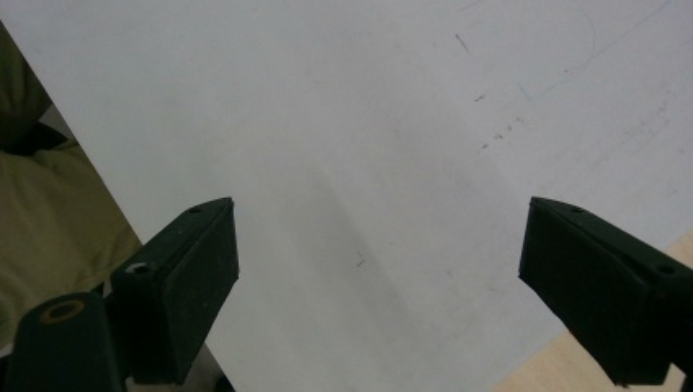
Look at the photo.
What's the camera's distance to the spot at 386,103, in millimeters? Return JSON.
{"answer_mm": 225}
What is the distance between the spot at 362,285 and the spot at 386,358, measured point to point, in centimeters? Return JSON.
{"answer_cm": 4.4}
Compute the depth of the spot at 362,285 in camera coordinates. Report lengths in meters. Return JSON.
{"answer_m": 0.210}
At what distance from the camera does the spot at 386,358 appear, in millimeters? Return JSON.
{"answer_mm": 205}
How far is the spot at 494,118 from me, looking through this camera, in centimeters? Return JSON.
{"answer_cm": 22.6}
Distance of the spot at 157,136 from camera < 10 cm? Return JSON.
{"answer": false}
